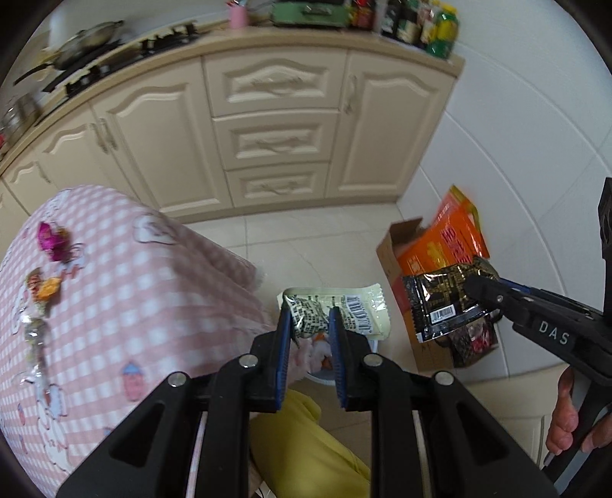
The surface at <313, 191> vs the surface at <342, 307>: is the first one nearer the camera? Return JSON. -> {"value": false}
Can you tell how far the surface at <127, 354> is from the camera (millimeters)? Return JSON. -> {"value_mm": 131}
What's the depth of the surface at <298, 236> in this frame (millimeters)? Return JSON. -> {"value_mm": 1041}
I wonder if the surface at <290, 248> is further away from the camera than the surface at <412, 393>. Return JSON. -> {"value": true}
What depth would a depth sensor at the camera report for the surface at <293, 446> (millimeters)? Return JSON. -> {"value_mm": 267}
